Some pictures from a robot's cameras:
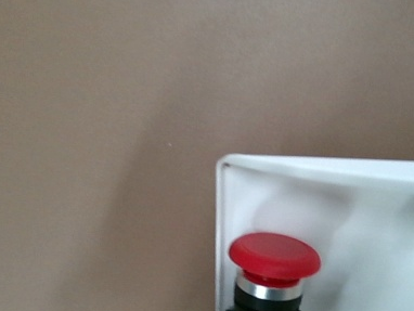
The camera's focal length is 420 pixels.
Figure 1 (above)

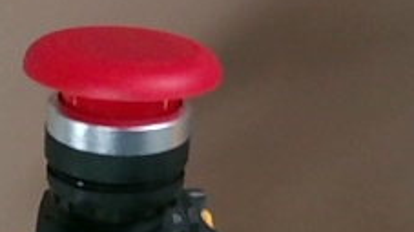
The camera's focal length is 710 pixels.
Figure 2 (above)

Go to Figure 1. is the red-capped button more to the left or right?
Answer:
right
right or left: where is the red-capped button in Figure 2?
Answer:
left
